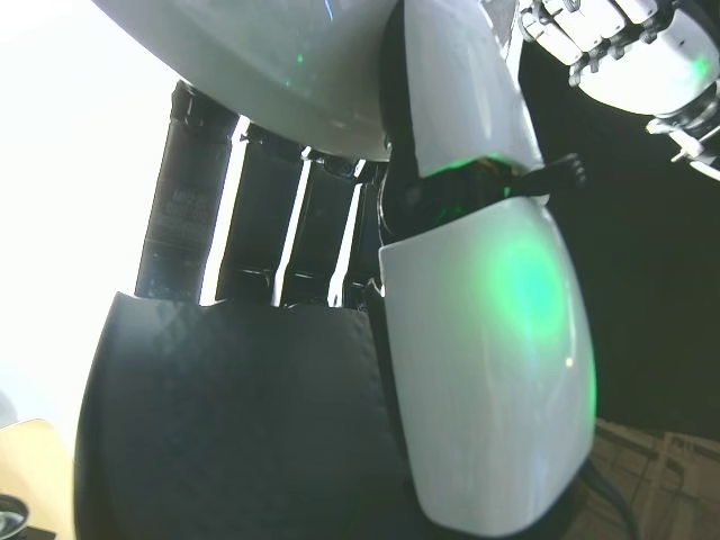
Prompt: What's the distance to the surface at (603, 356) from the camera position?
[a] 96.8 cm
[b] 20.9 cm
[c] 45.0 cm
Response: [a]

